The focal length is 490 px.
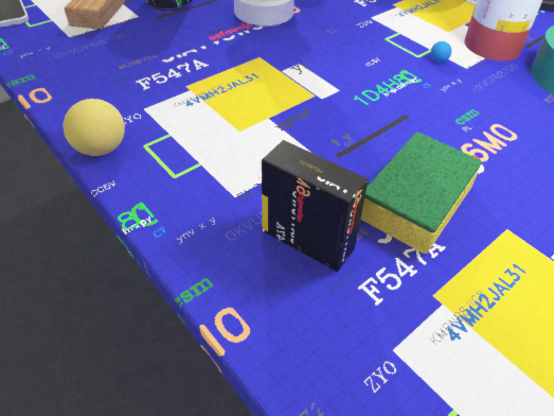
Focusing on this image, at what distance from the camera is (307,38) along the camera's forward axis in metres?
0.643

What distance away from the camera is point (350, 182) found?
344 mm

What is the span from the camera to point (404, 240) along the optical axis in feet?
1.342

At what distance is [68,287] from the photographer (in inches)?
44.86

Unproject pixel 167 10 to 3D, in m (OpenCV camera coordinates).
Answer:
(-0.152, -0.277, 0.685)

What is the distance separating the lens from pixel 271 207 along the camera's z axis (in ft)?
1.281

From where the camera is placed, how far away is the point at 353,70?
23.34 inches

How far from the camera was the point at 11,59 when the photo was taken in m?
0.595

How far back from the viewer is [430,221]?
385 mm

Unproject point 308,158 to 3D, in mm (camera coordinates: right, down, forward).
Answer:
(24, -37, 360)

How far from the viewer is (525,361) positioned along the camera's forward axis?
34.3 cm
